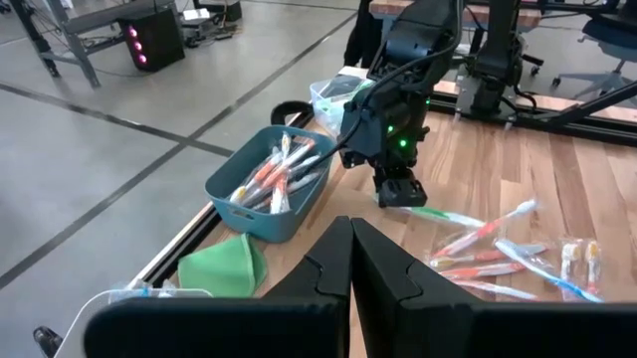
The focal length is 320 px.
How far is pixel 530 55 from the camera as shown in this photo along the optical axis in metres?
3.094

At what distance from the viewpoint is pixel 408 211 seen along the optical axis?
0.525m

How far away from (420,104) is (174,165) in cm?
193.3

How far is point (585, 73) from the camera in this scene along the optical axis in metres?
2.618

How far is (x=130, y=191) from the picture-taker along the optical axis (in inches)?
73.05

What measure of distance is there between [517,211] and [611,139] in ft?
1.085

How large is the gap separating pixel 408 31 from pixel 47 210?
2137 millimetres

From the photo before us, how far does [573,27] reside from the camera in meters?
3.484

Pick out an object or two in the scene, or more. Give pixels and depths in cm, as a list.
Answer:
- blue bin (271, 179): 51.2 cm

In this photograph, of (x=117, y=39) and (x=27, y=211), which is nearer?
(x=27, y=211)

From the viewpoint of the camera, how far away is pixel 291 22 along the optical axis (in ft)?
14.352

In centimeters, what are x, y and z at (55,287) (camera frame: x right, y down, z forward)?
(-115.2, 46.2, 138.5)

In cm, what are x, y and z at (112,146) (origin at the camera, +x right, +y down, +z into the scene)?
(-143.3, -24.2, 220.9)

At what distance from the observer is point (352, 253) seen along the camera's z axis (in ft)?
0.275

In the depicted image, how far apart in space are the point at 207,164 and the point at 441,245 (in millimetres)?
1802

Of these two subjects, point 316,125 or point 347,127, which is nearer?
point 347,127

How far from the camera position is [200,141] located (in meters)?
2.227

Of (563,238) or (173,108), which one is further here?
(173,108)
